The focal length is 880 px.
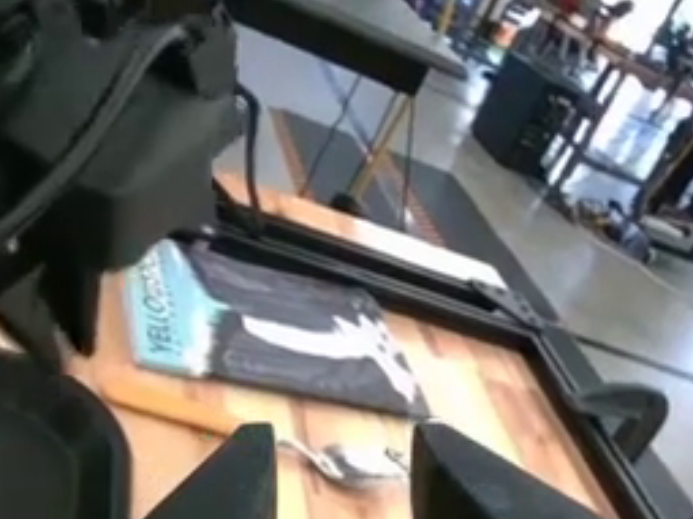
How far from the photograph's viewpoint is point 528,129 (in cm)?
510.7

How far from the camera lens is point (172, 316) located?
0.59 meters

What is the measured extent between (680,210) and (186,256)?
15.466 ft

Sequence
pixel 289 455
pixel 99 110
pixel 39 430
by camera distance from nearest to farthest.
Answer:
pixel 99 110
pixel 39 430
pixel 289 455

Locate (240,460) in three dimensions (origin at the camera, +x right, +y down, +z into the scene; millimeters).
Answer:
(-11, 21, 91)

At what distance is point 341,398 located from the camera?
0.60 m

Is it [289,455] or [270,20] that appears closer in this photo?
[289,455]

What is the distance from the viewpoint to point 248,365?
57.9 cm

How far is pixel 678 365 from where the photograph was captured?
370.8 cm

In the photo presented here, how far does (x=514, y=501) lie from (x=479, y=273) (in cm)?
84.2

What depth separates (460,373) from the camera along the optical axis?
0.73m

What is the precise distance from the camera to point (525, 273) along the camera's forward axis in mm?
3889

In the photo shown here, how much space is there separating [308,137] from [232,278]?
3.27 m

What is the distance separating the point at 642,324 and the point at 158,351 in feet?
12.18

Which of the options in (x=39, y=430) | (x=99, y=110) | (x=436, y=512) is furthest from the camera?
(x=39, y=430)

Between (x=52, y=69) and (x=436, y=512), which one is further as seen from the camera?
(x=52, y=69)

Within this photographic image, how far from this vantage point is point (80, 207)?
0.25 metres

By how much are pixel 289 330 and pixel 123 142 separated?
1.333 feet

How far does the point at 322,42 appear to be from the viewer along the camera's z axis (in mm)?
1165

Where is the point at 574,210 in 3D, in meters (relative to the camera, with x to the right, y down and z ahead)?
(1.238, -0.261, 4.972)

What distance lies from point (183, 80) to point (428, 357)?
480 mm

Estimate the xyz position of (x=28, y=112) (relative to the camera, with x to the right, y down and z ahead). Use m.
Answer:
(-0.091, -0.042, 0.244)

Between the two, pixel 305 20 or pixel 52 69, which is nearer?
pixel 52 69
